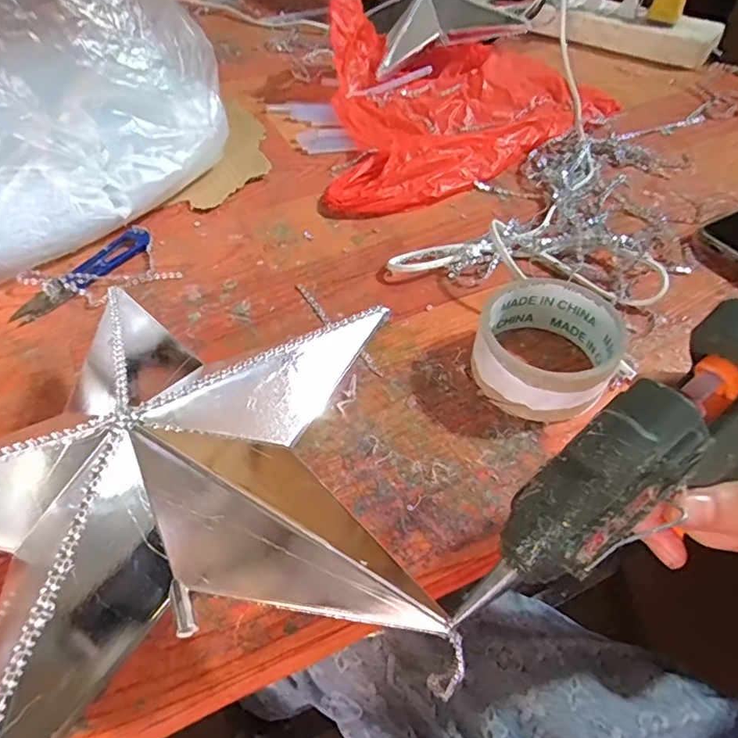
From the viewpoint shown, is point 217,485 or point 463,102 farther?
point 463,102

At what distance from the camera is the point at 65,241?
413 mm

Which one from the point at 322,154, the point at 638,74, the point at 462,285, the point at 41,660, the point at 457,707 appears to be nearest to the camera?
the point at 41,660

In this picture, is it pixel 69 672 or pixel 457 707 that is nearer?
pixel 69 672

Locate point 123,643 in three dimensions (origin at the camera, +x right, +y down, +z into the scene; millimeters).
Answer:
(-85, 94, 179)

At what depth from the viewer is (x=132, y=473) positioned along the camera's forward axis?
198 millimetres

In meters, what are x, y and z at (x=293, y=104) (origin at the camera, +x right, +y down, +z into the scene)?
(-0.086, -0.299, 0.605)

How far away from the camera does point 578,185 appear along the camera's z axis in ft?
1.644

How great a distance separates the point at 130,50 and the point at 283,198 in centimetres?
15.8

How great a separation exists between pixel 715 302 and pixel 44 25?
0.512m

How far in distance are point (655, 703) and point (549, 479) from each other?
0.240m

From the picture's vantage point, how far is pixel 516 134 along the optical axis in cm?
53.0

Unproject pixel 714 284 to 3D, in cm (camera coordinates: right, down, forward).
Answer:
(26.0, -6.3, 41.1)

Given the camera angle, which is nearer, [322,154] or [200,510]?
[200,510]

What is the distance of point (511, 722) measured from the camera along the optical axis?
29.2cm

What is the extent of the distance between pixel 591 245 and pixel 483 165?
144 millimetres

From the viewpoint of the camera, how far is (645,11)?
74.8 centimetres

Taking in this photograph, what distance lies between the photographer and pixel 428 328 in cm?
37.7

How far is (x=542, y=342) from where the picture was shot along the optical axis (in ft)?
1.216

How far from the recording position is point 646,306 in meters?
0.389

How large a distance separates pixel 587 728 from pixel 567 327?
0.238m

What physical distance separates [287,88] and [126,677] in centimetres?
63.8

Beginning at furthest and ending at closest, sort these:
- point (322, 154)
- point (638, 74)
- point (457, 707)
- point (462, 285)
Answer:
1. point (638, 74)
2. point (322, 154)
3. point (462, 285)
4. point (457, 707)
